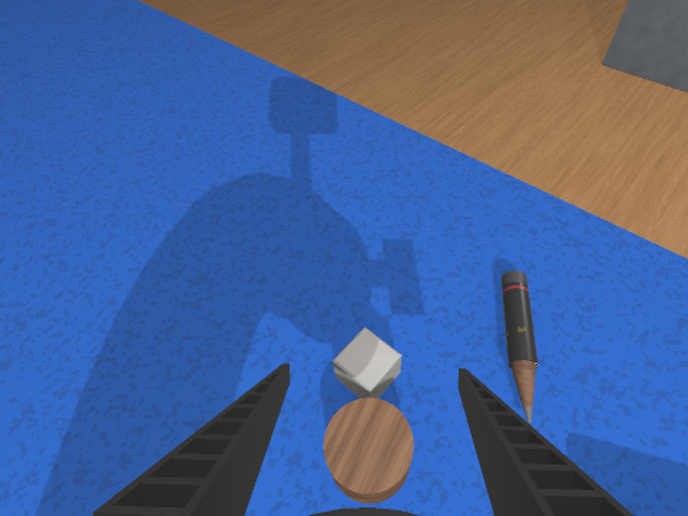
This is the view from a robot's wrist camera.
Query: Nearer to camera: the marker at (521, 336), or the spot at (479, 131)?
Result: marker at (521, 336)
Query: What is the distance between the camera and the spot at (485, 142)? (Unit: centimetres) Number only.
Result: 162.8
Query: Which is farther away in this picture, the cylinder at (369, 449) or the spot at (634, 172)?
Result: spot at (634, 172)
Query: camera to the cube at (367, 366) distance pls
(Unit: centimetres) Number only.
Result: 21.2
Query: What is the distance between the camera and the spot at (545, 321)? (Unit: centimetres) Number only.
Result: 24.6
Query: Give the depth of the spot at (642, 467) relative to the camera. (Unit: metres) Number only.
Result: 0.194
